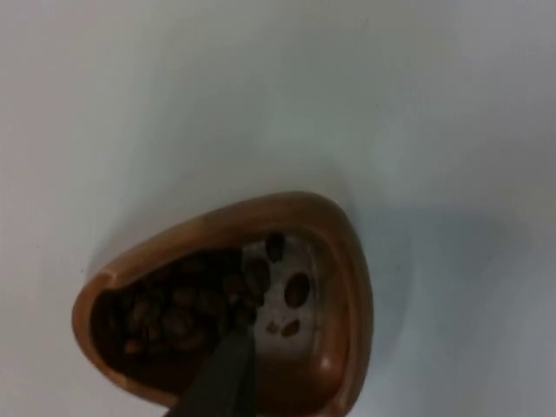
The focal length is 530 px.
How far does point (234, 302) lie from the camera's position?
0.600 feet

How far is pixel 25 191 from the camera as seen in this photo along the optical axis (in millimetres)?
182

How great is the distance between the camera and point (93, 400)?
0.191 meters

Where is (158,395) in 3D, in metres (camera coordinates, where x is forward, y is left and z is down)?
(0.169, 0.037, 0.055)

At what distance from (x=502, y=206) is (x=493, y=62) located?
4.8cm

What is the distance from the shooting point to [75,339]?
18.8 centimetres

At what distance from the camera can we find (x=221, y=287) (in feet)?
0.594

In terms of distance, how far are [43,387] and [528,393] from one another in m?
0.173

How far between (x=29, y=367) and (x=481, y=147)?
175 mm

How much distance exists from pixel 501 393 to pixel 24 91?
0.195 m

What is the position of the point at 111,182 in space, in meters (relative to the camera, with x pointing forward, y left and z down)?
(0.182, 0.057, -0.014)

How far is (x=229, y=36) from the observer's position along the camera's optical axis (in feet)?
0.579

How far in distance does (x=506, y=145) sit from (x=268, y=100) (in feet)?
0.267

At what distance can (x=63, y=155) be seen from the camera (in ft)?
0.594

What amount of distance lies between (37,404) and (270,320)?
8.9cm

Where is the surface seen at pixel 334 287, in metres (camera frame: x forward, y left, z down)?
(0.173, -0.019, 0.021)

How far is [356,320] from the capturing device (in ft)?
0.536

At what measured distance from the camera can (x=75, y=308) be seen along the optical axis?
0.174 m
